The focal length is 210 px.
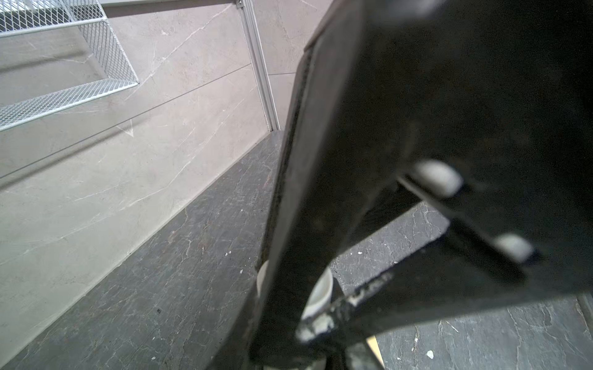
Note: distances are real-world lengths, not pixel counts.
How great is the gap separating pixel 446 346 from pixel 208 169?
618mm

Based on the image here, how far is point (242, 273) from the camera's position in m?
0.368

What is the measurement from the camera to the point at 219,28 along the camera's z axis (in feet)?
1.940

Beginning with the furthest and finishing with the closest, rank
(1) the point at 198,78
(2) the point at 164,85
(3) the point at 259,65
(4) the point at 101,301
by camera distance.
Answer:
(3) the point at 259,65 > (1) the point at 198,78 > (2) the point at 164,85 > (4) the point at 101,301

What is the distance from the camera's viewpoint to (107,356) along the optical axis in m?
0.305

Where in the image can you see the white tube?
[320,289]

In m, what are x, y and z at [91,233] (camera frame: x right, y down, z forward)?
(-0.410, 0.110, 0.413)

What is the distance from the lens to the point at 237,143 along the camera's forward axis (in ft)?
2.335

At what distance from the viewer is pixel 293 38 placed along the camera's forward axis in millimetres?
636

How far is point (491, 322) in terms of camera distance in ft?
0.838

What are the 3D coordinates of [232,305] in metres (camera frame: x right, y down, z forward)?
(-0.102, 0.194, 0.328)

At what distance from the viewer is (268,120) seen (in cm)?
82.3

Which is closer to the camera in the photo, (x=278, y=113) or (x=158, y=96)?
(x=158, y=96)

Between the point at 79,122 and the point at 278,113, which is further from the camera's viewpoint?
the point at 278,113

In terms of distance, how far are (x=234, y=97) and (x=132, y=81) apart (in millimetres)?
345

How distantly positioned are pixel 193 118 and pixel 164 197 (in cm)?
21.0

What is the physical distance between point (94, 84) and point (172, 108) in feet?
0.536

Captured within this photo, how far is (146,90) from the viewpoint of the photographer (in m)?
0.460
